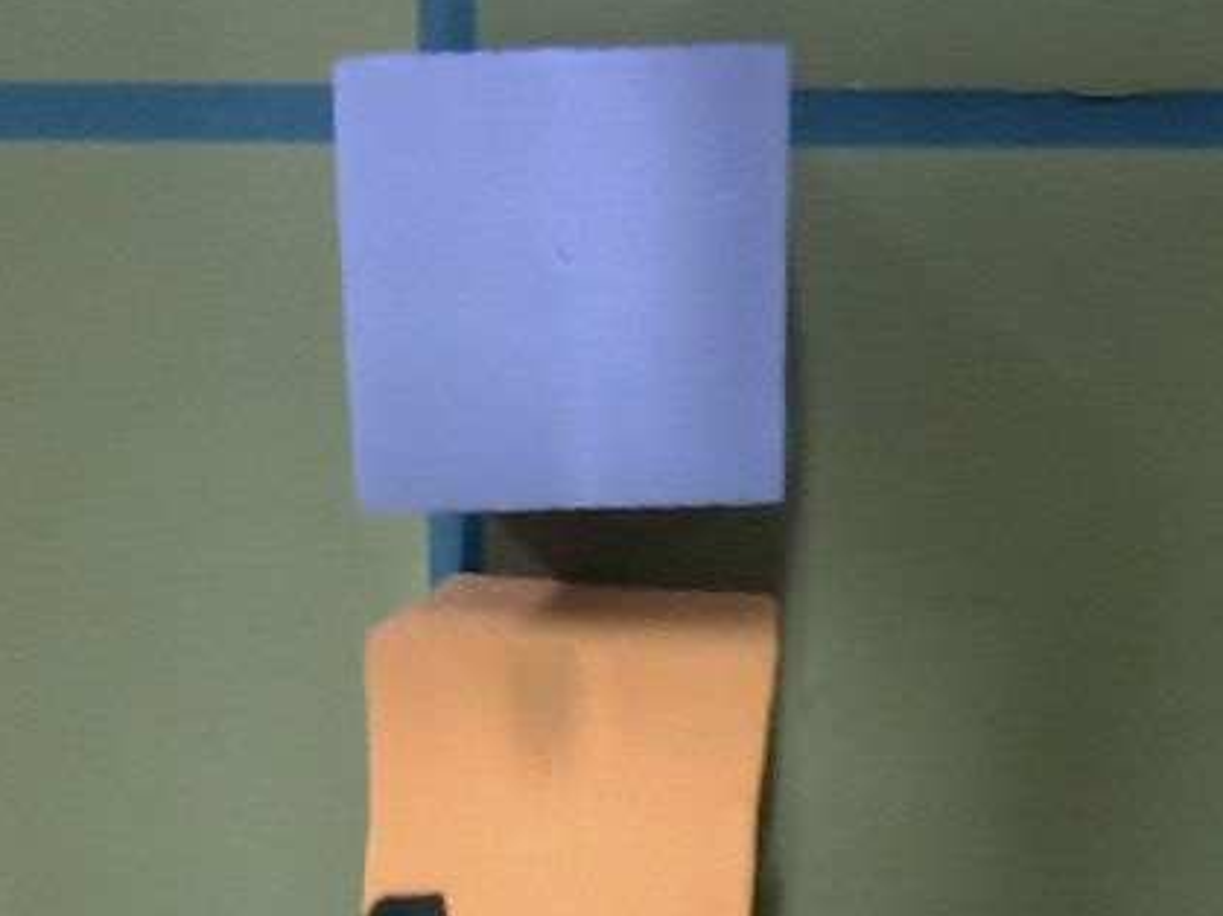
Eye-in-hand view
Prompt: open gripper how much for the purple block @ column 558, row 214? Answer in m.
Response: 0.056m

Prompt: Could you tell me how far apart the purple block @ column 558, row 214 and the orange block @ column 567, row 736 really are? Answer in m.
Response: 0.071m

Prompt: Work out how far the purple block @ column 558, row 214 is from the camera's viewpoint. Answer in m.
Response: 0.172m

